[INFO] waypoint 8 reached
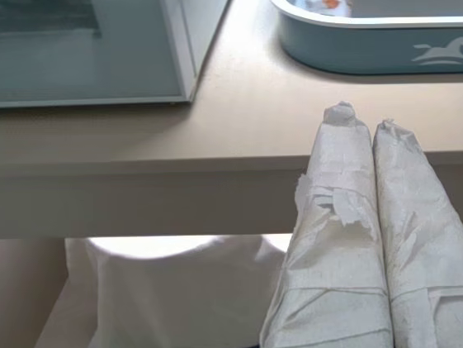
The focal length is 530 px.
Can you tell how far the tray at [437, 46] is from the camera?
50.7 centimeters
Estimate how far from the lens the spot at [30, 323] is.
94.2 centimeters
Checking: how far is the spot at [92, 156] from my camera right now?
49.7 centimeters
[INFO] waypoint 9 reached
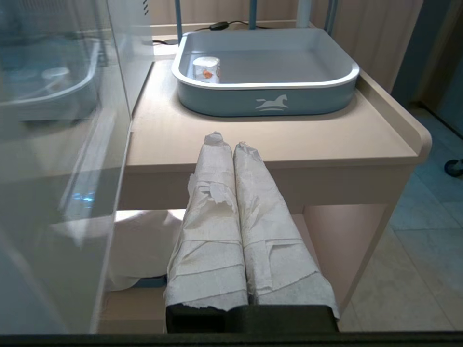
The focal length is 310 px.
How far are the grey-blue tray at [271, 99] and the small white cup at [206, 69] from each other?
13.6 centimeters
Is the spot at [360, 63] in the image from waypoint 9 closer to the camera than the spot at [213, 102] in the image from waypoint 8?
No
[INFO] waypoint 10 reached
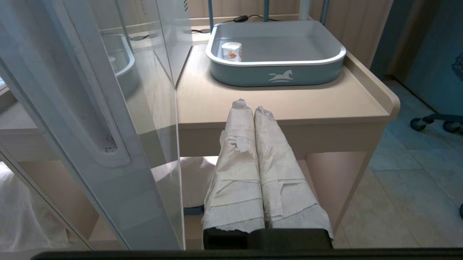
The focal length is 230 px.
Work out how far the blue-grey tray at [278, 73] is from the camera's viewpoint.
53.6 centimeters
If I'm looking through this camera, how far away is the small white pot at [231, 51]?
57.9 centimeters
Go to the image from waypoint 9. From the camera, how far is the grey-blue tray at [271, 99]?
54.3 centimeters
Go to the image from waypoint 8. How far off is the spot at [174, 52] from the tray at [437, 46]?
25.1 centimeters
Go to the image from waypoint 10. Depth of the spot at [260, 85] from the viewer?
55.4 centimeters
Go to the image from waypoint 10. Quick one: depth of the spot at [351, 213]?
122.7 centimeters
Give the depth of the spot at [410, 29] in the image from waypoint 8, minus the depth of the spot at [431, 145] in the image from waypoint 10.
-104.9 centimeters
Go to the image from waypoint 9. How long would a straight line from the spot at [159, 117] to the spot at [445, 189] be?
164.3 centimeters
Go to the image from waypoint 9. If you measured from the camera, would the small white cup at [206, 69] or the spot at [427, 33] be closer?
The small white cup at [206, 69]
